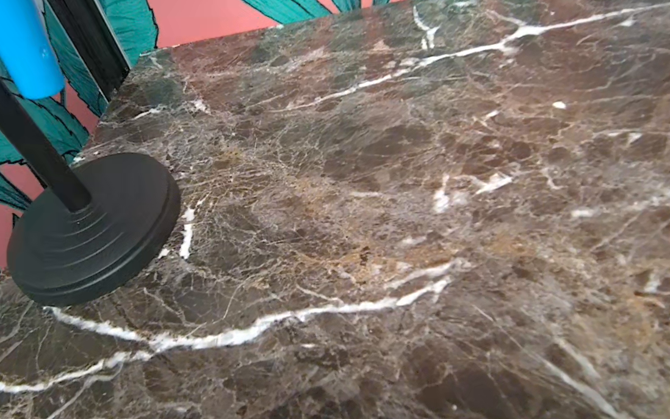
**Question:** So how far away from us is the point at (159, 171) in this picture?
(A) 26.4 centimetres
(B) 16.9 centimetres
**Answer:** A

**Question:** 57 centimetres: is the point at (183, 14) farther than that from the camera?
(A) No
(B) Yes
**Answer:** A

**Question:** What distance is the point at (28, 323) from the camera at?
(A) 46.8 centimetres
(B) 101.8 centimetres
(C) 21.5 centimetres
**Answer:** C

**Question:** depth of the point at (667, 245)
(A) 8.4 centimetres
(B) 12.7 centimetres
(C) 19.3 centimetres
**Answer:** C

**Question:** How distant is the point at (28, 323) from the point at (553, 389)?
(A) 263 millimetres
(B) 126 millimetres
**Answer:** A

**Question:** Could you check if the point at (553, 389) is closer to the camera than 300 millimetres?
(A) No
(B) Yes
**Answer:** B

